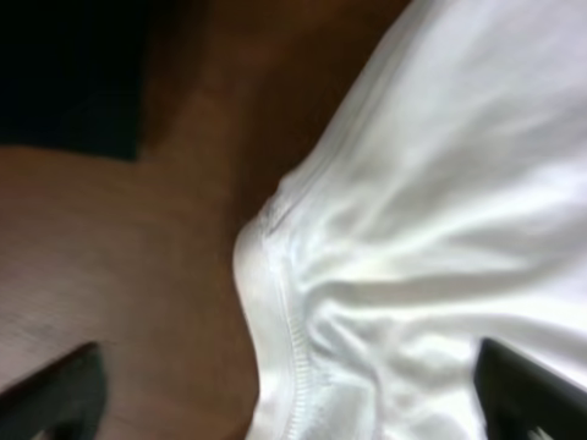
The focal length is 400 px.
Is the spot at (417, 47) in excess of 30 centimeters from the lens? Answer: no
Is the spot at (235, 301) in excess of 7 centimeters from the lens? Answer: yes
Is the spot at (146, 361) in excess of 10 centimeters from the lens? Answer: yes
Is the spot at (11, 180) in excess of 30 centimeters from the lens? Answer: no
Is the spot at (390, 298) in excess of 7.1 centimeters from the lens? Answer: yes
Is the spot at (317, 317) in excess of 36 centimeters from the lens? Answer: no
